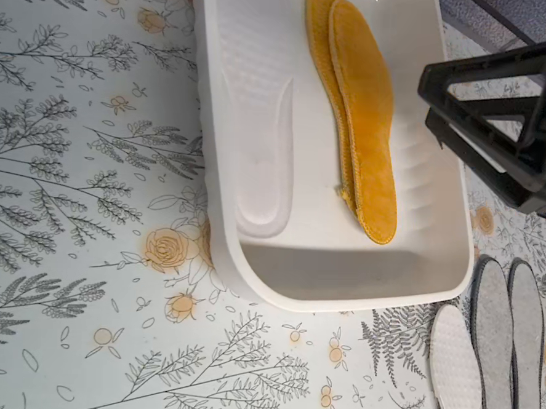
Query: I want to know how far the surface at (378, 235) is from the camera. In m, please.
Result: ~0.378 m
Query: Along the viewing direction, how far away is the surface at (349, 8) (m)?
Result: ~0.444 m
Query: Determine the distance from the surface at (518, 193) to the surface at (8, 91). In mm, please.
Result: ~301 mm
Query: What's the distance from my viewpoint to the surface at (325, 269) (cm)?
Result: ~36.2 cm
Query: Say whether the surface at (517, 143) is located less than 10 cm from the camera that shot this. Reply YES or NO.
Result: NO
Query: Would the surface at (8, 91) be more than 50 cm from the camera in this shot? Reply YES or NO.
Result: NO
